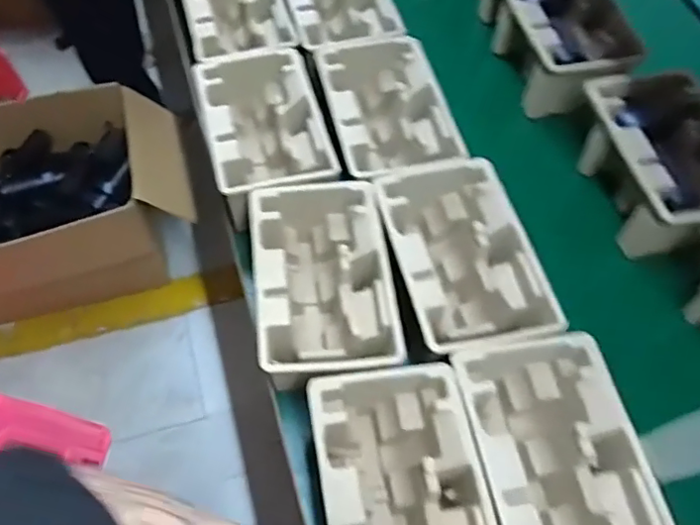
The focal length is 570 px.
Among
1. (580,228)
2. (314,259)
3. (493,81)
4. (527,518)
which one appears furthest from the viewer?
(493,81)

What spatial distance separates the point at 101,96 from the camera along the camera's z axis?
1446 millimetres

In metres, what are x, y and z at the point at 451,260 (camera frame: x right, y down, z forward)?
(0.122, -0.003, 0.714)

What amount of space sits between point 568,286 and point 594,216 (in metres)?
0.10

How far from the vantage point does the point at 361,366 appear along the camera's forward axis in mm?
566

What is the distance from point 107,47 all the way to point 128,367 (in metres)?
0.86

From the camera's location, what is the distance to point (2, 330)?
1.39 meters

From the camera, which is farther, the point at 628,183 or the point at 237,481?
the point at 237,481

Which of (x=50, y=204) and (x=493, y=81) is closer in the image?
(x=493, y=81)

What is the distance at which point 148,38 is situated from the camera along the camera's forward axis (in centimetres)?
193.3

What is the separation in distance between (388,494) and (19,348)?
4.121ft

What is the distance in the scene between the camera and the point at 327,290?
0.68 meters

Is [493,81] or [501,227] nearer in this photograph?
[501,227]

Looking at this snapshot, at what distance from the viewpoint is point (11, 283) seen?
52.15 inches

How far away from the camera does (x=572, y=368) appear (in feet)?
1.93

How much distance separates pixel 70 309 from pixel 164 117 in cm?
56.4

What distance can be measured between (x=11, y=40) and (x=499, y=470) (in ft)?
7.13

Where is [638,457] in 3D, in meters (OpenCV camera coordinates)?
(0.254, 0.174, 0.539)

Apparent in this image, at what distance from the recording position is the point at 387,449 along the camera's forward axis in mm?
617

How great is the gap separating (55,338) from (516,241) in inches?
50.40

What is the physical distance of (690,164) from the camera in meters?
0.76

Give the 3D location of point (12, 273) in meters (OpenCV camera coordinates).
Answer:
(-0.837, 0.028, 1.309)

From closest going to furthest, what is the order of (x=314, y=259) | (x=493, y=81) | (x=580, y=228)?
(x=314, y=259) < (x=580, y=228) < (x=493, y=81)
